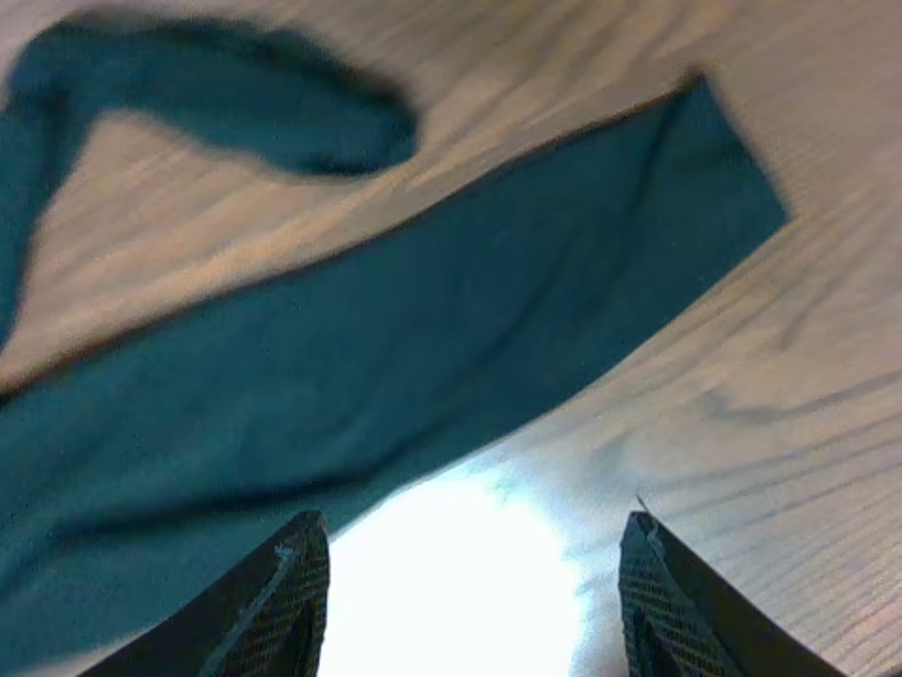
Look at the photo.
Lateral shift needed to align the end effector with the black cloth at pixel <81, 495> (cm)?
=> Roughly 23cm left for the black cloth at pixel <81, 495>.
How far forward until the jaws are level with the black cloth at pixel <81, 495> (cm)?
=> Approximately 21cm.
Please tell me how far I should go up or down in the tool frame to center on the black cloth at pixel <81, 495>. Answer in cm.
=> The up/down move of the end effector in its own frame that lines it up with the black cloth at pixel <81, 495> is 16cm down.
